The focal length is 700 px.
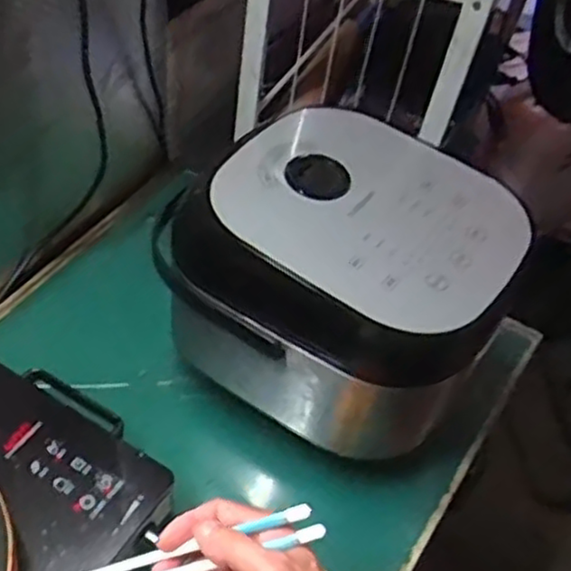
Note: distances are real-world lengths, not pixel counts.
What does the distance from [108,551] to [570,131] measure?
1.453 metres

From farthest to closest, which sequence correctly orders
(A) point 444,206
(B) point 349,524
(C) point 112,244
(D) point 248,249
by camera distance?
(C) point 112,244 > (B) point 349,524 > (A) point 444,206 > (D) point 248,249

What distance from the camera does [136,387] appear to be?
855 mm

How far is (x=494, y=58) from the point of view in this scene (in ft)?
5.328

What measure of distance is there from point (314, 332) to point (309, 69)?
2.148ft

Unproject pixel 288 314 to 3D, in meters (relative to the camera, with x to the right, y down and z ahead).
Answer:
(0.002, 0.028, 0.645)

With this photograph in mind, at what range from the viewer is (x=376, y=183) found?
727mm

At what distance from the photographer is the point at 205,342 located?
0.726 meters

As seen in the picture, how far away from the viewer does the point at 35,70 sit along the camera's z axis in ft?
2.713

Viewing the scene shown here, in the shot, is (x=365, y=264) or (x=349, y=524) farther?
(x=349, y=524)

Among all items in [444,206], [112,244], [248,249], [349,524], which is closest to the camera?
[248,249]

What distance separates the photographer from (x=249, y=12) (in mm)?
1028

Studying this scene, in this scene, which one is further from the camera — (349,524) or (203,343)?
(349,524)

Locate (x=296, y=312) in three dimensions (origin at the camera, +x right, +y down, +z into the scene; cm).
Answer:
(0.9, 2.6, 64.0)

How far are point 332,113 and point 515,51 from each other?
1015mm

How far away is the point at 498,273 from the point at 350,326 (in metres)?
0.166

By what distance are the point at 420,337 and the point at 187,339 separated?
26.1 centimetres

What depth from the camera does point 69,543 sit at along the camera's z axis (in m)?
0.603

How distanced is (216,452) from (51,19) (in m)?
0.526

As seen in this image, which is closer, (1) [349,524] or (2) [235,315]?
(2) [235,315]

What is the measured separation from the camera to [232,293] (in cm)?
67.1

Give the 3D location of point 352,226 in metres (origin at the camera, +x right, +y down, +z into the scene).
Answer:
(0.061, -0.053, 0.693)

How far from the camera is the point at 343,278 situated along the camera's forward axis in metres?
0.639
